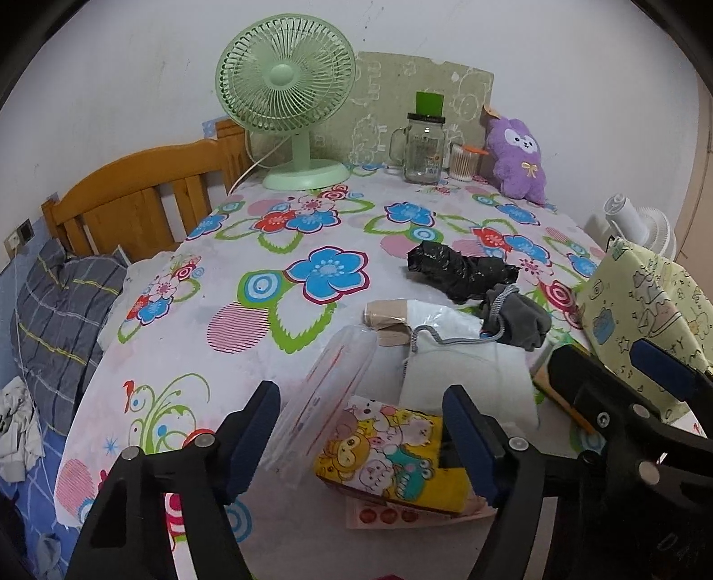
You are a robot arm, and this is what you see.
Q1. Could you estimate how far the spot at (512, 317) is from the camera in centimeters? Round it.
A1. 18 cm.

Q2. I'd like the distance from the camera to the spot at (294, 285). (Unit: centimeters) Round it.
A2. 26 cm.

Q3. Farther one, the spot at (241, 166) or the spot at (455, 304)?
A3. The spot at (241, 166).

